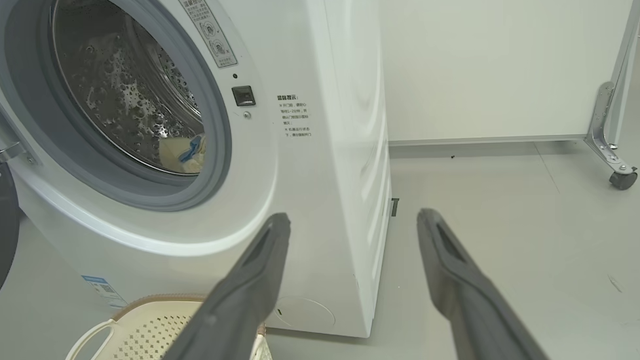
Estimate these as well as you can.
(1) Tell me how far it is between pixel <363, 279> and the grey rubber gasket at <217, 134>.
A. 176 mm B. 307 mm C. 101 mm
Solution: B.
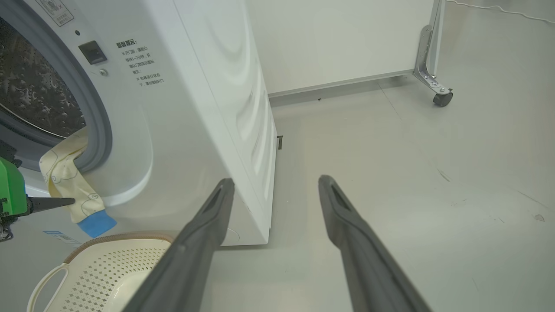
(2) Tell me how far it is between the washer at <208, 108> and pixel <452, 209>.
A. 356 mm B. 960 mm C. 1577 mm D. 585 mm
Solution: D.
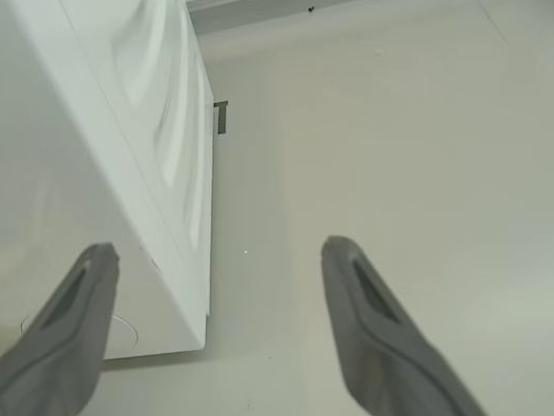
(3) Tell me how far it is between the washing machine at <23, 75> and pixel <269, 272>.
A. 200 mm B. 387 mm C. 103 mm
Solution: B.
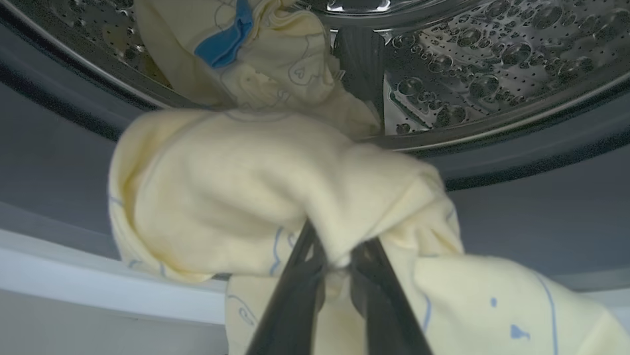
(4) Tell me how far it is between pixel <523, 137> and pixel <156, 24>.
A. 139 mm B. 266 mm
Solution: B.
